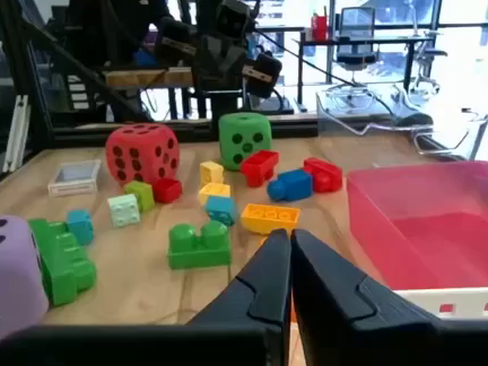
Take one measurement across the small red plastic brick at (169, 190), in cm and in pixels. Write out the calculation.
True size: about 3.9 cm
Endpoints: (153, 190), (182, 190)
Size in the image = 182 - 153 = 29 px
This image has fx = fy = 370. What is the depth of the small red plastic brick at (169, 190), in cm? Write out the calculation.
Distance = focal length * true size / size in the image = 370 * 3.9 / 29 = 49.8 cm
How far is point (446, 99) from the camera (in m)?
4.301
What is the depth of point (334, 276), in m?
0.075
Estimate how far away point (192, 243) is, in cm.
36.7
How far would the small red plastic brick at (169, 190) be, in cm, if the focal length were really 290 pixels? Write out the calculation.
Distance = focal length * true size / size in the image = 290 * 3.9 / 29 = 39.0 cm
